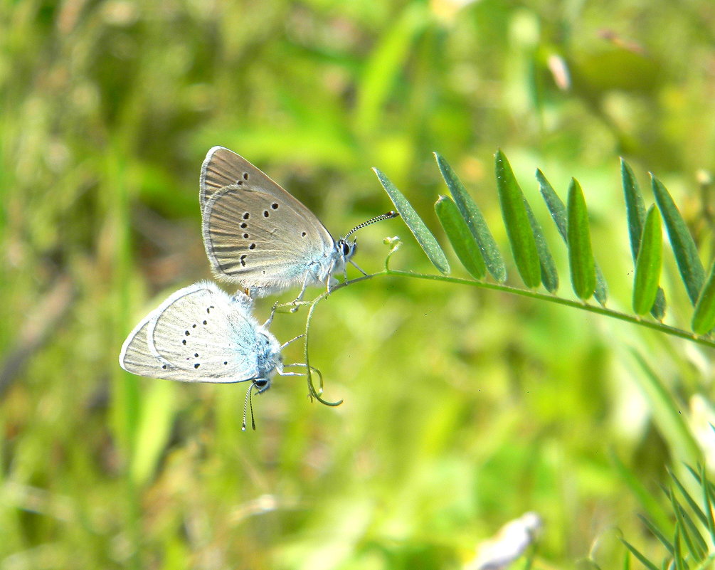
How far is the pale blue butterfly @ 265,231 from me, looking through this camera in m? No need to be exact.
Approx. 0.13 m.

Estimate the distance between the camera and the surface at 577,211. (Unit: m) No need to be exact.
Approx. 0.10 m.

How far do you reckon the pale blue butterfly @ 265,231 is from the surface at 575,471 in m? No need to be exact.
Approx. 0.06 m.

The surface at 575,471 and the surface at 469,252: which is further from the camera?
The surface at 575,471.

